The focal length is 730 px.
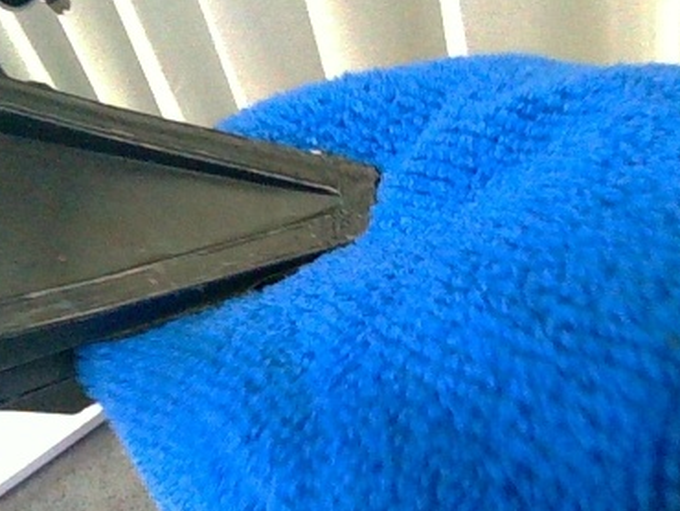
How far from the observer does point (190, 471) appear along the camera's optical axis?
80 mm

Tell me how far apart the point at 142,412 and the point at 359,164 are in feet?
0.139

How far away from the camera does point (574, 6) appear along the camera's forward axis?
1.634ft

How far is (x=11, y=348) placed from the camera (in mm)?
97

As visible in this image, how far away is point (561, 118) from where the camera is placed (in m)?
0.085

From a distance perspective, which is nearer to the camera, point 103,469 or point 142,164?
point 142,164

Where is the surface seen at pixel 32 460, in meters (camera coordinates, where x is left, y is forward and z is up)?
(0.229, 0.555, -0.154)

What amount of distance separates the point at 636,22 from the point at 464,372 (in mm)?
480

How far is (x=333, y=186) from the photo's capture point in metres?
0.098

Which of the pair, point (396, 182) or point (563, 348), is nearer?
point (563, 348)

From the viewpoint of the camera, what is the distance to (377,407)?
6.6 cm

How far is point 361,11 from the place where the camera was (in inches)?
24.10

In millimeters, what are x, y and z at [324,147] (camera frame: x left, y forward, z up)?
(2, 107, 15)

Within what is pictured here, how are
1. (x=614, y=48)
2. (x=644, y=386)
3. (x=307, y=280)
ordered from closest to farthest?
(x=644, y=386) < (x=307, y=280) < (x=614, y=48)

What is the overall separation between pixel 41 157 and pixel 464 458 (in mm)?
71

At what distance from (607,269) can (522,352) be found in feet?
0.035

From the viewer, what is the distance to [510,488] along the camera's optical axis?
0.059 meters

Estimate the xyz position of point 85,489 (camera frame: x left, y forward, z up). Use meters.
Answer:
(0.181, 0.527, -0.168)

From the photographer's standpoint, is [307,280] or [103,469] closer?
[307,280]

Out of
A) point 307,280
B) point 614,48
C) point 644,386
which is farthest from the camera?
point 614,48

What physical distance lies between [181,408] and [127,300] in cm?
1.7

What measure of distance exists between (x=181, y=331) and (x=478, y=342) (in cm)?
4.3

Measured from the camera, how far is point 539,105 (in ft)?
0.286
